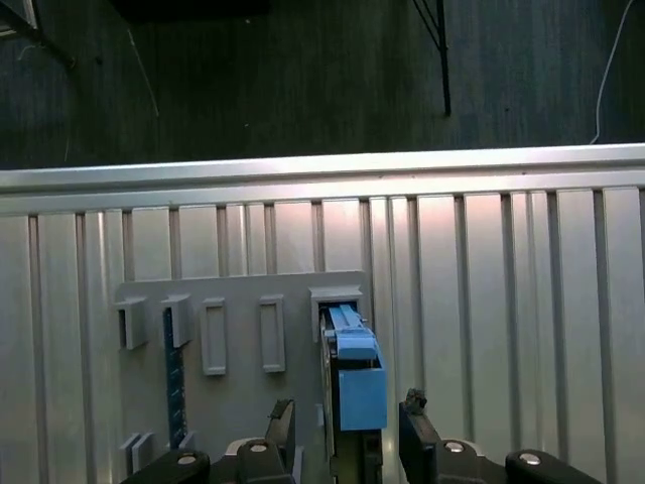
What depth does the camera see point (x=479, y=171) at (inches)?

13.2 inches.

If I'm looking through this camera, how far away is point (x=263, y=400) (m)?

0.323 metres.

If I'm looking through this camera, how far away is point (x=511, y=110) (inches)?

46.2 inches.

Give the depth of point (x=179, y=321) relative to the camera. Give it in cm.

30.5 centimetres.

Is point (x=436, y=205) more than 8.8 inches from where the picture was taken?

Yes.

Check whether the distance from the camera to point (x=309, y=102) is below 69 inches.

Yes.

